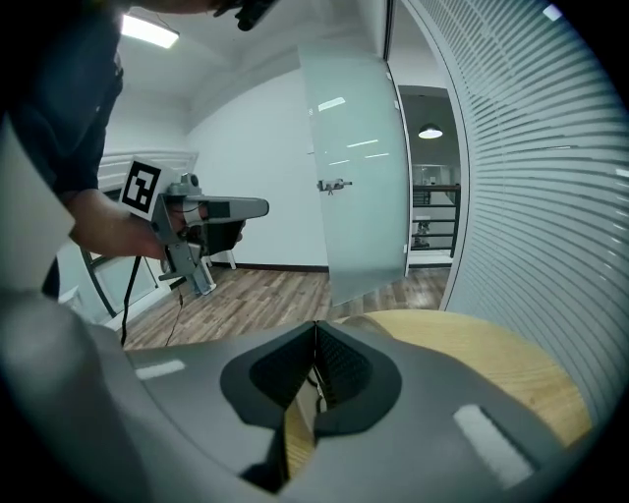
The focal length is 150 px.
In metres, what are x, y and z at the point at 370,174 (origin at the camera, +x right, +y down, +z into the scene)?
(0.418, -0.580, 1.052)

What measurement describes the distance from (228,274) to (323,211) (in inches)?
79.82

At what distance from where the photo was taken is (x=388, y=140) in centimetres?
103.0

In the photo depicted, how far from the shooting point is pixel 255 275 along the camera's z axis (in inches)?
82.08

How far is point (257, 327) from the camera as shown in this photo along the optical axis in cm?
116.1

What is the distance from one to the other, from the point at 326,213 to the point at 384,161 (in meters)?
0.697

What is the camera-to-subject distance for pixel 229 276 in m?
2.138

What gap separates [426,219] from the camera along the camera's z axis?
5.002 feet

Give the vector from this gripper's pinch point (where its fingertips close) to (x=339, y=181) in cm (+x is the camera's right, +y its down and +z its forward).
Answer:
(16.7, -51.9, 86.2)

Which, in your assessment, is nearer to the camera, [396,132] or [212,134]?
[396,132]

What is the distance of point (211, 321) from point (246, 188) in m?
1.645

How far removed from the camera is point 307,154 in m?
1.438

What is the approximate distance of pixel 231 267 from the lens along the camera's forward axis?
8.010 ft

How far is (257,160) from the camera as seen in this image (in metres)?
1.606

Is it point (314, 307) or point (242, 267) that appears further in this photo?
point (242, 267)

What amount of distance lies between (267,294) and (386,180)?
167.2 cm

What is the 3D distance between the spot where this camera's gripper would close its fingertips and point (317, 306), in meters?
1.341

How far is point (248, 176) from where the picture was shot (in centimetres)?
171.6

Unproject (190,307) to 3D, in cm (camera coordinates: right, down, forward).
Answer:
(-154.8, 73.0, 143.1)

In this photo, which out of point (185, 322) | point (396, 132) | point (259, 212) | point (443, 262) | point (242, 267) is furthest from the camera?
point (242, 267)

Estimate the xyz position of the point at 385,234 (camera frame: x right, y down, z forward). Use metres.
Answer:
(0.633, -0.131, 1.280)

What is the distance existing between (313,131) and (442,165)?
1.811m

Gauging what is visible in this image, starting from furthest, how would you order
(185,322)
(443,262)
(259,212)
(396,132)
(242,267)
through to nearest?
(242,267) > (443,262) > (185,322) > (396,132) > (259,212)

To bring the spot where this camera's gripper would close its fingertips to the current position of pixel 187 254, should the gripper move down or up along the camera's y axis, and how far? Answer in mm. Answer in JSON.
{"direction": "up", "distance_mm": 44}

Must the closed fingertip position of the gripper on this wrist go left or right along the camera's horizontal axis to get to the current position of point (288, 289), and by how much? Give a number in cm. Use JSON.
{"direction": "left", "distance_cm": 31.5}

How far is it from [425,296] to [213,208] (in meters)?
1.655

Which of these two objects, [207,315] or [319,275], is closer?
[207,315]
